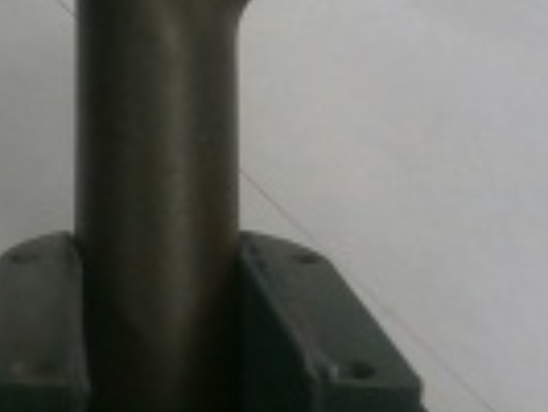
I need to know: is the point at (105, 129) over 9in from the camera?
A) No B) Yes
A) No
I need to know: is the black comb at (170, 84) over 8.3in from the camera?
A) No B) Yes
A) No
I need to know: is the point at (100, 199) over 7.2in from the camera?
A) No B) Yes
A) No
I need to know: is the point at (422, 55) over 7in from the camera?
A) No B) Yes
B) Yes
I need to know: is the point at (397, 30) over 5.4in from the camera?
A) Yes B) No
A) Yes
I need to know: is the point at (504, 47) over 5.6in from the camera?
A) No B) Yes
B) Yes
